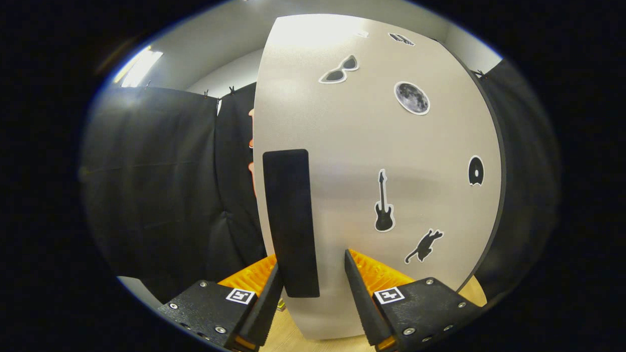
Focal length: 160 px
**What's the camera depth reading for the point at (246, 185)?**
Measured from the camera, the point at (246, 185) is 897 mm away.

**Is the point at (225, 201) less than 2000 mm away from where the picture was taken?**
Yes.

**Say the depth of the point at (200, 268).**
The point at (200, 268) lies at roughly 706 mm from the camera.

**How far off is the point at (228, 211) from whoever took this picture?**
In camera coordinates, the point at (228, 211) has a depth of 945 mm.

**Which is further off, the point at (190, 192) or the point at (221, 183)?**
Ranking the point at (190, 192) and the point at (221, 183) by depth, the farther comes out as the point at (221, 183).

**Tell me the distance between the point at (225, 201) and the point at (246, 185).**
The straight-line distance between the point at (225, 201) and the point at (246, 185) is 225 mm.

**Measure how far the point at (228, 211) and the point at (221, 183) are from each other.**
The segment joining the point at (228, 211) and the point at (221, 183) has a length of 214 mm.

